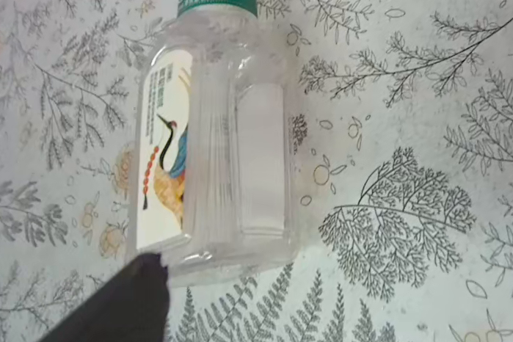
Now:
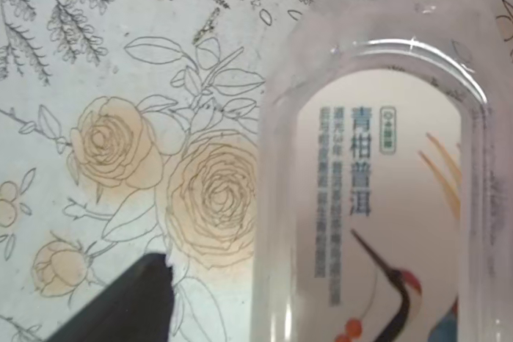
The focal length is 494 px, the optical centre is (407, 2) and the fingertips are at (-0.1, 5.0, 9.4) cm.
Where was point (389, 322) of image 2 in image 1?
[166, 142]
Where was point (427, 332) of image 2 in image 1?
[178, 141]
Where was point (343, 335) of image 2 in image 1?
[153, 153]
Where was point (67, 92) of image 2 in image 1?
[111, 147]
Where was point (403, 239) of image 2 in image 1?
[171, 110]
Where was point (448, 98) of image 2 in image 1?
[187, 51]
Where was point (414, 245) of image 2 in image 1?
[175, 110]
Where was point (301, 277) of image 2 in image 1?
[142, 139]
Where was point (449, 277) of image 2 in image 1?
[185, 118]
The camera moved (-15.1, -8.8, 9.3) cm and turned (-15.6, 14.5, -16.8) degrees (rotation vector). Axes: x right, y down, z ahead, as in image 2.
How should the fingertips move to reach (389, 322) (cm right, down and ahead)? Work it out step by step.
Match in image 1: (166, 142)
Lens distortion: small
Without the rotation = (166, 142) rotated by (15.6, -14.5, 16.8) degrees = (-22, -89)
Disparity in x = -22 - 389 = -411 px
Pixels from centre = -22 - 407 = -429 px
Depth = (focal length * move right - pixels from centre * move ahead) / disparity = (494 * (-15.1) - (-429) * 9.3) / (-411) = (-7459.4 - (-3989.7)) / (-411) = -3469.7 / (-411) = 8.4 cm
Right of the camera: about -0.3 cm
Down from the camera: about 5.1 cm
From the fingertips = (right, down, depth) - fingertips = (-0.3, 5.1, 8.4) - (-0.1, 5.0, 9.4) = (-0.2, 0.1, -1.0) cm
Between the fingers? yes
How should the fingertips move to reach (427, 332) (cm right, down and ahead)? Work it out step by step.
Match in image 1: (178, 141)
Lens distortion: small
Without the rotation = (178, 141) rotated by (15.6, -14.5, 16.8) degrees = (-6, -86)
Disparity in x = -6 - 427 = -433 px
Pixels from centre = -6 - 407 = -413 px
Depth = (focal length * move right - pixels from centre * move ahead) / disparity = (494 * (-15.1) - (-413) * 9.3) / (-433) = (-7459.4 - (-3840.9)) / (-433) = -3618.5 / (-433) = 8.4 cm
Right of the camera: about 0.3 cm
Down from the camera: about 5.2 cm
From the fingertips = (right, down, depth) - fingertips = (0.3, 5.2, 8.4) - (-0.1, 5.0, 9.4) = (0.4, 0.2, -1.0) cm
Between the fingers? yes
